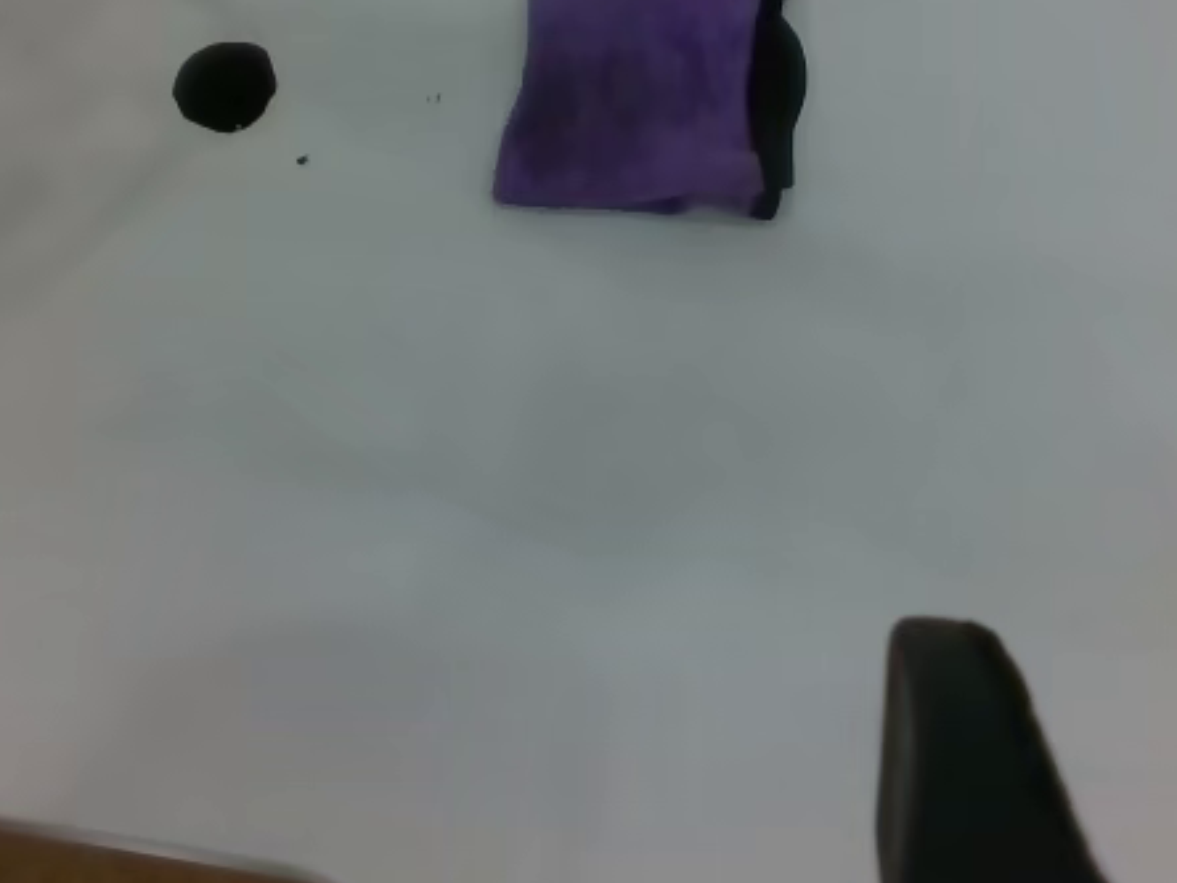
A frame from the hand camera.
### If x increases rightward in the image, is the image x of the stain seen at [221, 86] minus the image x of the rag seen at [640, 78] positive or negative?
Negative

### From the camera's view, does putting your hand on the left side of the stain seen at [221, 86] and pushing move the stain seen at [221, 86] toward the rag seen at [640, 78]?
Yes

